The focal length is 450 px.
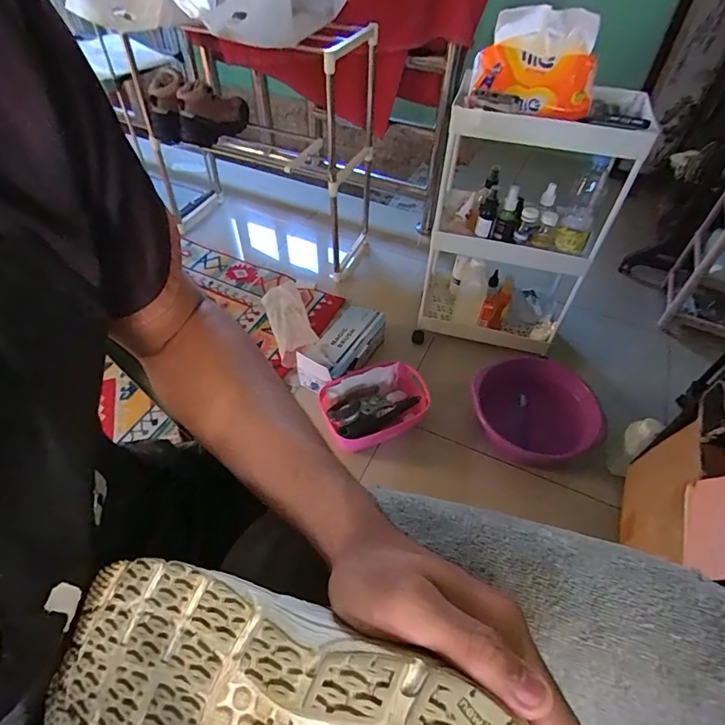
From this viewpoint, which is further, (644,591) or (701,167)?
(701,167)

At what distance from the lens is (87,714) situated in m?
0.220

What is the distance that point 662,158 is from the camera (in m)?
1.810

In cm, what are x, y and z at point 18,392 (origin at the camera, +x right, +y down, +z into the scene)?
(-13.2, 1.1, 17.3)

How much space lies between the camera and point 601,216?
936 mm

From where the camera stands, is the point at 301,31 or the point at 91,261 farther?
the point at 301,31

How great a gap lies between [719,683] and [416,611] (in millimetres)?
219

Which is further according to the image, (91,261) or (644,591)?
(644,591)

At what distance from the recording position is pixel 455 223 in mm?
1085

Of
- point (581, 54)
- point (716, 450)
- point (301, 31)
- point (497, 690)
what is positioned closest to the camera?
point (497, 690)

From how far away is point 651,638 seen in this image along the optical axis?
273 mm

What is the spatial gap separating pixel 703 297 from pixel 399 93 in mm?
1096

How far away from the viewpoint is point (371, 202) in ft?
5.795

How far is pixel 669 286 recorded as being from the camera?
138.5 centimetres

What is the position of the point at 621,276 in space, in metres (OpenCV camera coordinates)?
(0.857, -0.283, 1.495)

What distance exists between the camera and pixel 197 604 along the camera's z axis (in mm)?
218

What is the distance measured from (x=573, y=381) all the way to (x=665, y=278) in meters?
0.627

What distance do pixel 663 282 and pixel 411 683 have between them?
1557mm

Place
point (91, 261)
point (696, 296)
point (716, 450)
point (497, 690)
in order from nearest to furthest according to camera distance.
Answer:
point (497, 690) < point (91, 261) < point (716, 450) < point (696, 296)

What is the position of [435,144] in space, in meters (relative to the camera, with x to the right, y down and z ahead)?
(0.244, -0.727, 1.512)

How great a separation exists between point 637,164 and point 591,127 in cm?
10.8

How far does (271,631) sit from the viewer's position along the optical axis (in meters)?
0.202

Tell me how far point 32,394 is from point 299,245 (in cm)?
280.0
